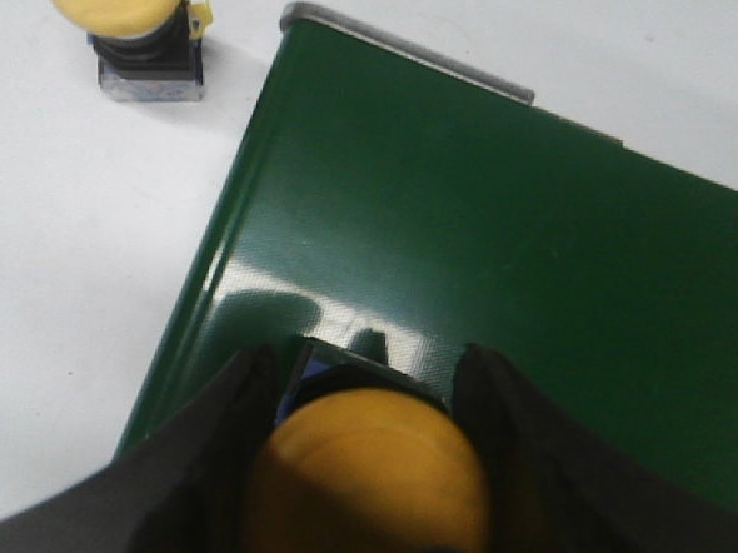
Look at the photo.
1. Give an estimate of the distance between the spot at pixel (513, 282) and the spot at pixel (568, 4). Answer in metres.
0.158 metres
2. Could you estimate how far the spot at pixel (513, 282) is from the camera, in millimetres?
184 millimetres
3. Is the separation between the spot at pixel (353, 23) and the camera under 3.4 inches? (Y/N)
N
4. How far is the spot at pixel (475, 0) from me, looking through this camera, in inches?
10.4 inches
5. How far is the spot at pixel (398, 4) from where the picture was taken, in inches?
10.2 inches
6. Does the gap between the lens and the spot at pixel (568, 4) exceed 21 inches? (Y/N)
N
